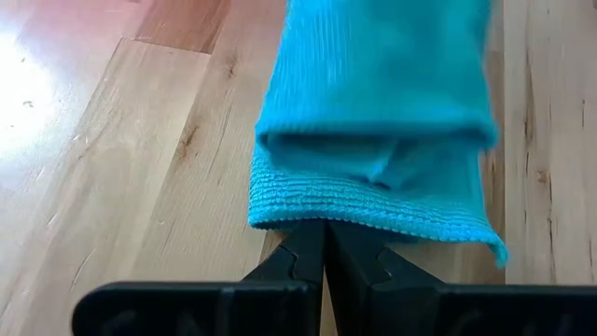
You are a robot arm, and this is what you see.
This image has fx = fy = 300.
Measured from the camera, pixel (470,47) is eleven centimetres away.
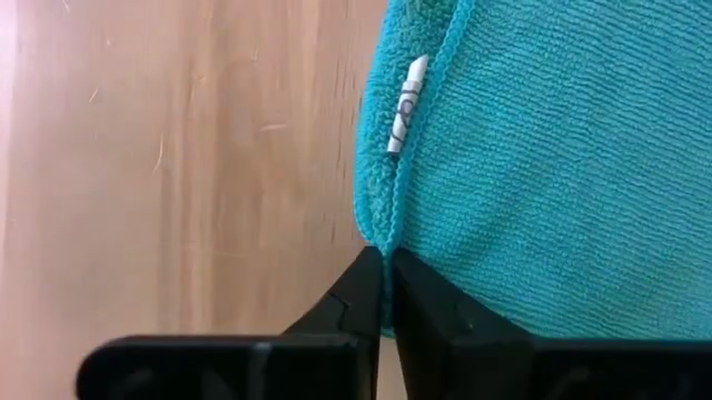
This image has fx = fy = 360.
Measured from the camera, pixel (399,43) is ten centimetres away.
